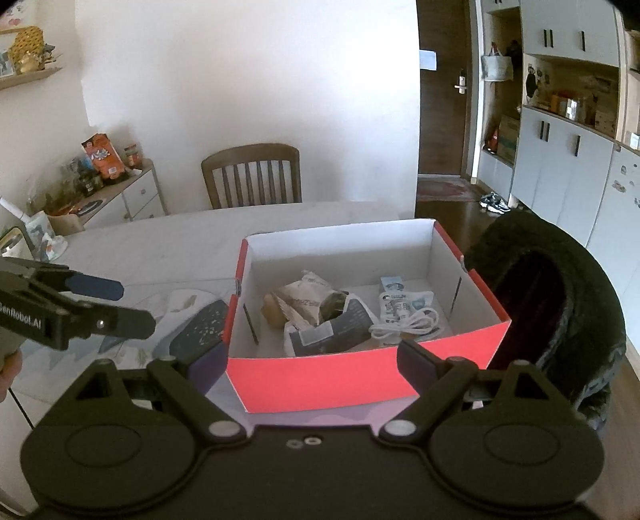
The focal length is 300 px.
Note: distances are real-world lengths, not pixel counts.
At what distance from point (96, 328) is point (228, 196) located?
1.29 meters

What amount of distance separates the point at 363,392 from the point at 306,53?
1251 mm

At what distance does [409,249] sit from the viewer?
430mm

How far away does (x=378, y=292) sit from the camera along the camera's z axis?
45.0cm

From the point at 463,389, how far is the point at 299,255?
1.189 ft

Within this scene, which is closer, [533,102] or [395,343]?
[395,343]

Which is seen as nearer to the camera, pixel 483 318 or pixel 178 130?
pixel 483 318

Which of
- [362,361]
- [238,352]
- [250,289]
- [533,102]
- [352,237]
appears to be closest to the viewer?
[362,361]

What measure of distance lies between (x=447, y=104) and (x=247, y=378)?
10.265 feet

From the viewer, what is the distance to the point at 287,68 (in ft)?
3.37

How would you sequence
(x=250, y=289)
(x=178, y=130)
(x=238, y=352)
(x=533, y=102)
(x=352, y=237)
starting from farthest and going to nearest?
(x=533, y=102) → (x=178, y=130) → (x=352, y=237) → (x=250, y=289) → (x=238, y=352)

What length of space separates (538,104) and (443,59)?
106.3 centimetres

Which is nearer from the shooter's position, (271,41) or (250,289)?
(250,289)

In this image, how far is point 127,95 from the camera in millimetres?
1021

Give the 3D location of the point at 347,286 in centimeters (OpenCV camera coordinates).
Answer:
(5.1, 1.9, 46.1)

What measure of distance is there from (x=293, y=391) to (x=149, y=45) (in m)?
1.49

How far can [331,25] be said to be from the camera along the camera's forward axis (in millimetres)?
904

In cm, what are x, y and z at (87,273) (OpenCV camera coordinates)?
(-55.1, -0.2, 57.0)

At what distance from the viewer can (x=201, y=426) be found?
2.18 inches

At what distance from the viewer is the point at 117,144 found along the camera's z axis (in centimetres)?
116.6

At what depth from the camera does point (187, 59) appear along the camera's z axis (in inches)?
37.88

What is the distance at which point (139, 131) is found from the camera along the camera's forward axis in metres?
1.14

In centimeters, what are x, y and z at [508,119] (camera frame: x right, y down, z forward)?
(166.3, -131.8, 190.0)
